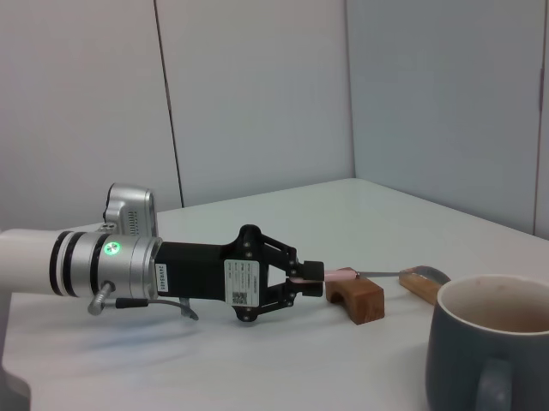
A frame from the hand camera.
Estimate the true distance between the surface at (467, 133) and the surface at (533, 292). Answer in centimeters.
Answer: It's about 42.3 centimeters.
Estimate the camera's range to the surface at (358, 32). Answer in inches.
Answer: I'd say 35.0 inches.
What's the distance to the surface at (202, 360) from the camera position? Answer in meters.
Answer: The camera is 0.428 meters from the surface at (202, 360).
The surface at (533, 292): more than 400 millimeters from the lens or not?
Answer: No
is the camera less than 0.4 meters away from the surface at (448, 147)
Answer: No
